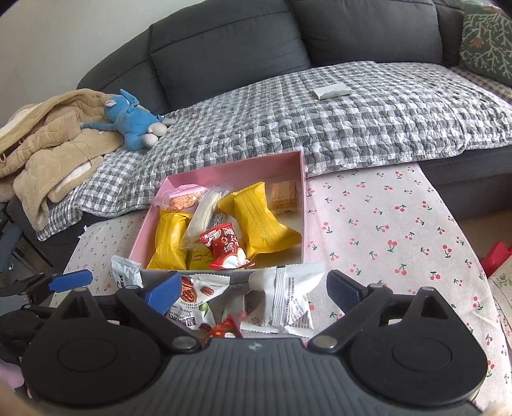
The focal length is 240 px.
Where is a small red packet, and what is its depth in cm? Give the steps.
Pixel: (219, 239)
Opposite edges: (215, 226), (233, 268)
Size in the image = √((233 − 215)² + (268 − 226)²) = 46 px
True size ≈ 5.3 cm
Distance from the camera = focal length × true size / size in the image = 240 × 5.3 / 46 = 27.7 cm
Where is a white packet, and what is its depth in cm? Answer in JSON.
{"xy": [125, 270], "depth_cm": 28.2}
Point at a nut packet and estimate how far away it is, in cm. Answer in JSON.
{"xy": [283, 311], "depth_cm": 20.0}
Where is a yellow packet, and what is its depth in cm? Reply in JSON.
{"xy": [264, 234], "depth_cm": 27.3}
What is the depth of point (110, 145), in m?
0.733
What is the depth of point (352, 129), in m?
0.351
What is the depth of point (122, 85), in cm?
79.3
